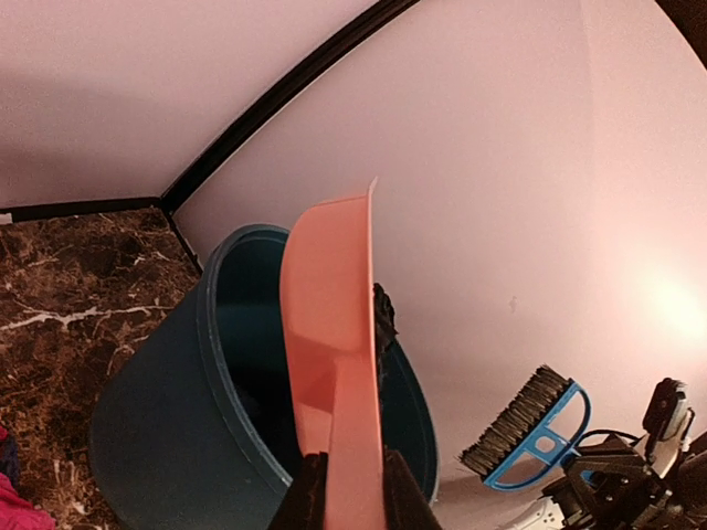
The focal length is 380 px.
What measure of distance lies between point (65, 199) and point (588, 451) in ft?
2.270

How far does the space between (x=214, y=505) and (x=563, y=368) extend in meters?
0.578

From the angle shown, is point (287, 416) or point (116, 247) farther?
point (116, 247)

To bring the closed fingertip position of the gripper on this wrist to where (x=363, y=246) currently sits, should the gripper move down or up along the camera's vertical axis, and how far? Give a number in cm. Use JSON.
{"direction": "up", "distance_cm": 6.0}

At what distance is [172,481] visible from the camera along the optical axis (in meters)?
0.193

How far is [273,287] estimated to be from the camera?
35.3 cm

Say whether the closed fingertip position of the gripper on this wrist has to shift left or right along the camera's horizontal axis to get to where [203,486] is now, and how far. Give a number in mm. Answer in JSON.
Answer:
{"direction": "left", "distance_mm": 82}

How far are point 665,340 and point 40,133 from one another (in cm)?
95.9

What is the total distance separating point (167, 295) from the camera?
0.521m

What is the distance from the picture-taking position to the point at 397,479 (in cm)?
7.4

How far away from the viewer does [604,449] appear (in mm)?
254

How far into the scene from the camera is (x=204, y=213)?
26.93 inches

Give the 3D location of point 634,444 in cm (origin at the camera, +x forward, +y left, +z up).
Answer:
(27.0, -28.8, -17.7)

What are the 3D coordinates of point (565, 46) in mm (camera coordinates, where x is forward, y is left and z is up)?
(461, -350, 347)

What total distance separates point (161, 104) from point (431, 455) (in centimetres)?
51.4

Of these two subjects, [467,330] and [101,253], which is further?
[467,330]

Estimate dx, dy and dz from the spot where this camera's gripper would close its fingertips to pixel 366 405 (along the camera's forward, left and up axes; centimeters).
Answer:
(0.9, -0.4, 1.5)

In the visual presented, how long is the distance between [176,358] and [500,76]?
572 mm

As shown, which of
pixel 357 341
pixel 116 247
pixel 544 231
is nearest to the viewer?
pixel 357 341

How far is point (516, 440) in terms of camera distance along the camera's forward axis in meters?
0.246

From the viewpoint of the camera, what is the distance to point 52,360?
0.312 m

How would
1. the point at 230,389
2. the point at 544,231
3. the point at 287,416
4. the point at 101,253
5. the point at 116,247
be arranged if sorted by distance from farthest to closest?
the point at 544,231 > the point at 116,247 > the point at 101,253 > the point at 287,416 > the point at 230,389

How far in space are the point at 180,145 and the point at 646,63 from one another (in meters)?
0.787

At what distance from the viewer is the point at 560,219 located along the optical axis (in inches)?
20.32

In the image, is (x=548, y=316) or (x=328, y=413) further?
(x=548, y=316)

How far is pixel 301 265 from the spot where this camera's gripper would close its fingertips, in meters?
0.067

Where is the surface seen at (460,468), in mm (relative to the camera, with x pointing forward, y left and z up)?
(631, -222, -387)
